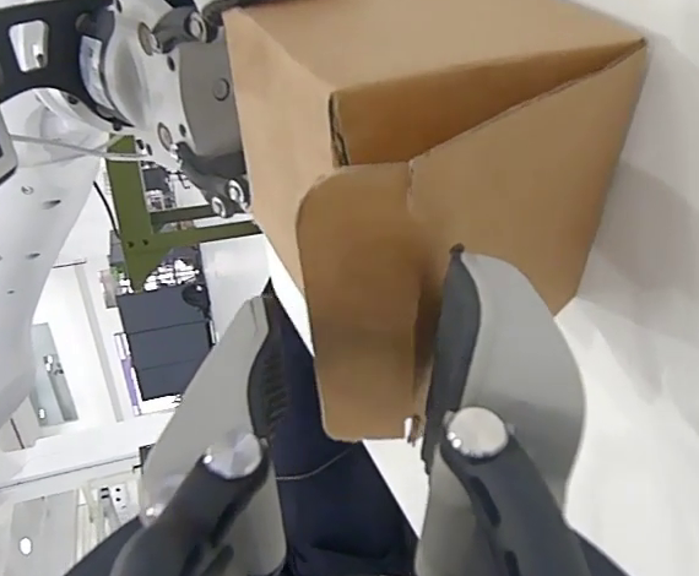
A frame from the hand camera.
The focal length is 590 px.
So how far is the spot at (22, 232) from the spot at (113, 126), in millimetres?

about 126 mm

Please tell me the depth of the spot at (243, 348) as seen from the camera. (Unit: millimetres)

about 113 mm

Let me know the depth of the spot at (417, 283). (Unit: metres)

about 0.120 m

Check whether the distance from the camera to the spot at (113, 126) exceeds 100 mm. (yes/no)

yes

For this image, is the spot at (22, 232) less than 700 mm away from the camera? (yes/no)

yes

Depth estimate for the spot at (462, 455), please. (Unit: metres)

about 0.077 m

